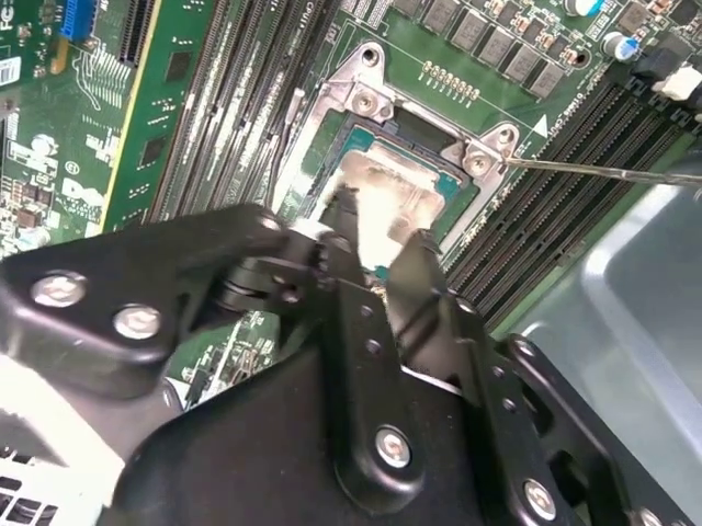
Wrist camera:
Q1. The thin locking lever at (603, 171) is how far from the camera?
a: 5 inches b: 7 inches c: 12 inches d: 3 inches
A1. a

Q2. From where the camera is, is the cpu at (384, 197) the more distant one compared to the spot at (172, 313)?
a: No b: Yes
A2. b

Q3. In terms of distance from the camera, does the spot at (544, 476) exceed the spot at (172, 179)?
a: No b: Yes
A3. a

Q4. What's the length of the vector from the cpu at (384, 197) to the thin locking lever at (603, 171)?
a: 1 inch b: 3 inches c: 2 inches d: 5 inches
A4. b

